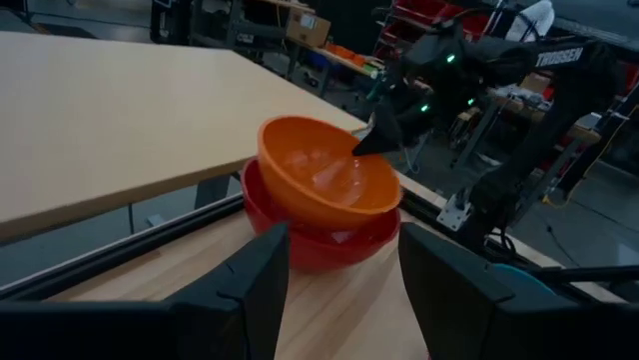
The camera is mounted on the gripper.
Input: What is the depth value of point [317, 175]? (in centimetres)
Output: about 54.3 cm
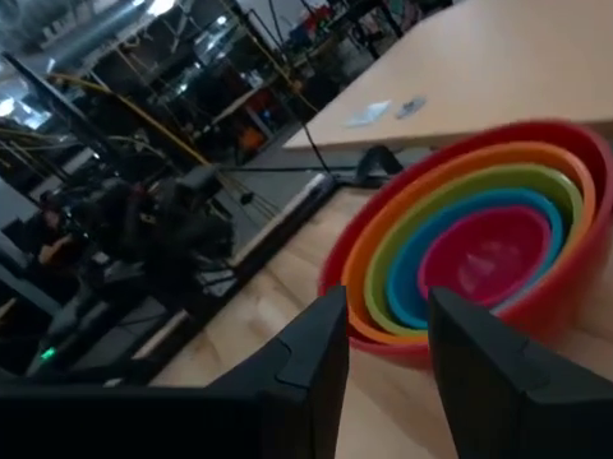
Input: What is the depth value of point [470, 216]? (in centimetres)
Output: about 38.0 cm
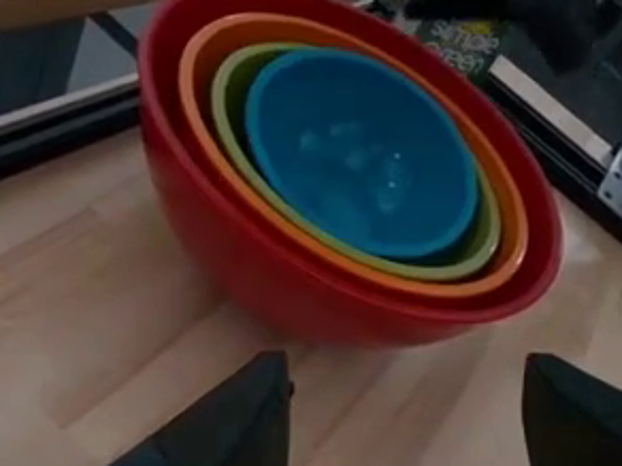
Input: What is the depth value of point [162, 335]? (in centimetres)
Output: about 36.7 cm
